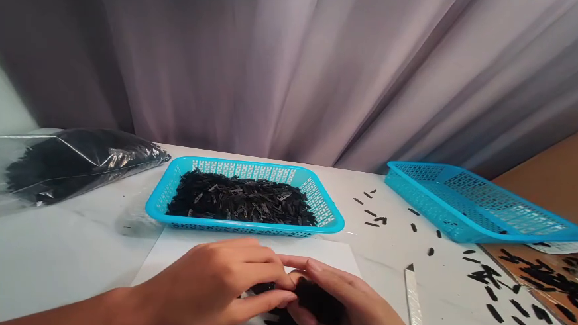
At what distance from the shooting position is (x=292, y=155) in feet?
2.065

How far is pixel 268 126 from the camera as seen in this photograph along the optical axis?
52.0 centimetres

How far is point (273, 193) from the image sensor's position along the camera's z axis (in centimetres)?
38.2

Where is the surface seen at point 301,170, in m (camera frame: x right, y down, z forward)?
(0.023, 0.022, 0.449)

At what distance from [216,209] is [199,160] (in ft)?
0.533

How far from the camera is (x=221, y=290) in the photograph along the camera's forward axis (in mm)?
117

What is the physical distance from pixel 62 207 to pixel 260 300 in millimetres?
349

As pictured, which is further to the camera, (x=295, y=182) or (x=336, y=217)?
(x=295, y=182)

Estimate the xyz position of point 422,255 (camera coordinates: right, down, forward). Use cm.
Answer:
(21.2, 20.4, 37.6)

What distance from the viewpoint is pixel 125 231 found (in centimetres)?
23.7

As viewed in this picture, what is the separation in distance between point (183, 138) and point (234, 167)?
27.2 cm

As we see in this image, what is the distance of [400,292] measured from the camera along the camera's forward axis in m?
0.292

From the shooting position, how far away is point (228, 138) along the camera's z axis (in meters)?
0.549

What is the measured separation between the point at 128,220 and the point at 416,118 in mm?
599

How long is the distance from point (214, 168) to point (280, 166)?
0.445 ft

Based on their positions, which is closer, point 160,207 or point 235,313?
point 235,313

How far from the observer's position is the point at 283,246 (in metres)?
0.305

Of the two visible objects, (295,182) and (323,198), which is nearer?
(323,198)

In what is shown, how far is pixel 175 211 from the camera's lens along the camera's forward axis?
0.875ft

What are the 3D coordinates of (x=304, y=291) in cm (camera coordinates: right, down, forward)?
(1.7, 16.3, 18.6)

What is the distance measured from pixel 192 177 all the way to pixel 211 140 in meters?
0.235
